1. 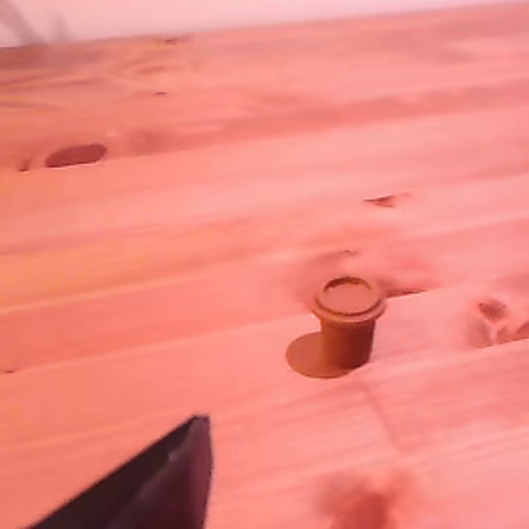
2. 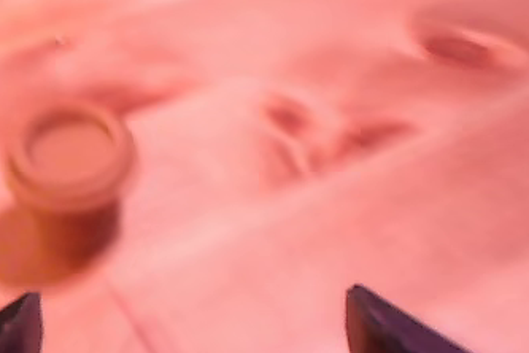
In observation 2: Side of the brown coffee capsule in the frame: left.
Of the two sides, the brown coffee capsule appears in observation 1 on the right.
